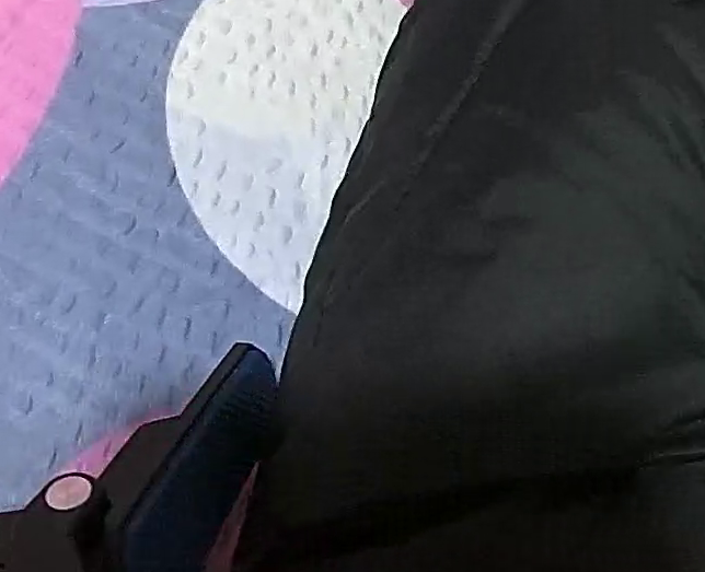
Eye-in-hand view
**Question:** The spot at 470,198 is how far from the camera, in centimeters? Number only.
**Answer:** 11.3

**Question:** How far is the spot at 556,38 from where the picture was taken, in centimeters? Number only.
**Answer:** 11.9

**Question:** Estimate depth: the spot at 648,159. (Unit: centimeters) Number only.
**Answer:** 10.9

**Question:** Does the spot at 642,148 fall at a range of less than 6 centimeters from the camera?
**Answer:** No.

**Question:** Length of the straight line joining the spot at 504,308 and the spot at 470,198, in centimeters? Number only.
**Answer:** 2.0

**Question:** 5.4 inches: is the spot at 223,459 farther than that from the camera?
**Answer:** No.

